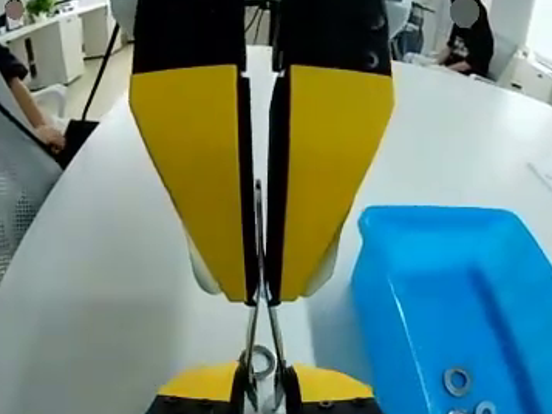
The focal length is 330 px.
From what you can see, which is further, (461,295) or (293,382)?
(461,295)

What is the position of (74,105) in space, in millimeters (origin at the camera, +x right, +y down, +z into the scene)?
(-1627, -841, 2210)

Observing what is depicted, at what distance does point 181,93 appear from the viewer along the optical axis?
55mm

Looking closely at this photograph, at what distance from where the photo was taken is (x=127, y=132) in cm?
32.7

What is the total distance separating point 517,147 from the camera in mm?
401

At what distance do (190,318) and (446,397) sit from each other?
14.5cm

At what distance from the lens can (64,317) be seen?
0.154 meters

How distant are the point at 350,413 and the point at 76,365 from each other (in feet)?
0.464

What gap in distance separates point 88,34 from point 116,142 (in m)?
4.027

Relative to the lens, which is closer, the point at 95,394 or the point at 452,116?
the point at 95,394

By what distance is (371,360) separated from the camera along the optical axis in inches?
5.92

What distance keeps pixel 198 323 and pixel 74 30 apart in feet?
12.029

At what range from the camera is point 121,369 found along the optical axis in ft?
0.449

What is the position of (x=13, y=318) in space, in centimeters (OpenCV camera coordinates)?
(-16.1, 6.7, 14.4)

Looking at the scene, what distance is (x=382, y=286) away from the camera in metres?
0.138

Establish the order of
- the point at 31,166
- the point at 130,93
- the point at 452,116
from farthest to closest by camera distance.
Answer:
the point at 452,116 → the point at 31,166 → the point at 130,93

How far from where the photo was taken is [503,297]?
0.576 feet
